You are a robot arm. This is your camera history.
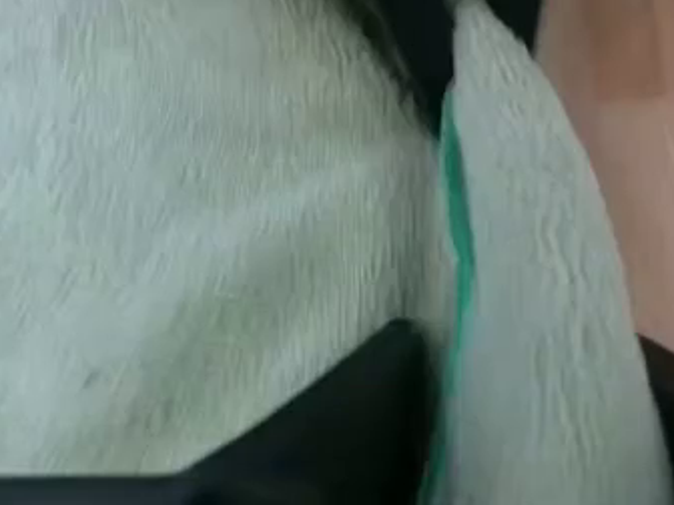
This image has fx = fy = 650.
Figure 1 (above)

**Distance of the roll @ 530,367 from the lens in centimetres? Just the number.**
8.8

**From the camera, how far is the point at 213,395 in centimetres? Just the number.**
13.0

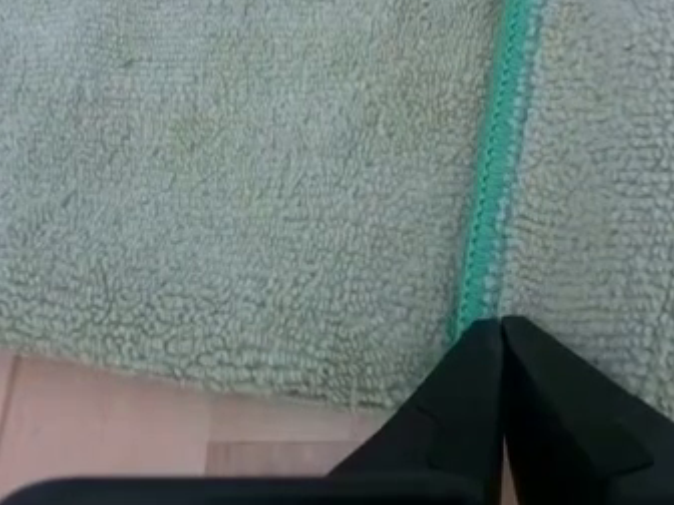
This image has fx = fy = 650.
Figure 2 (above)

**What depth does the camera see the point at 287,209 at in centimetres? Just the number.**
12.3

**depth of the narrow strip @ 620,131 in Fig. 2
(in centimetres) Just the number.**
10.7

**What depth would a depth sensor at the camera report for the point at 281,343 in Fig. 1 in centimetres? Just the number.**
12.6

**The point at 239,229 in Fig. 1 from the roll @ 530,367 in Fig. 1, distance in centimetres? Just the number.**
6.9

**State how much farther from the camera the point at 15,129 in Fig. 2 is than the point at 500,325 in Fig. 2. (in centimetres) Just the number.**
4.3

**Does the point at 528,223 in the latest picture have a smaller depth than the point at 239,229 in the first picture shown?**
Yes

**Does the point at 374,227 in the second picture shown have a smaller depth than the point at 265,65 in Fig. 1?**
Yes

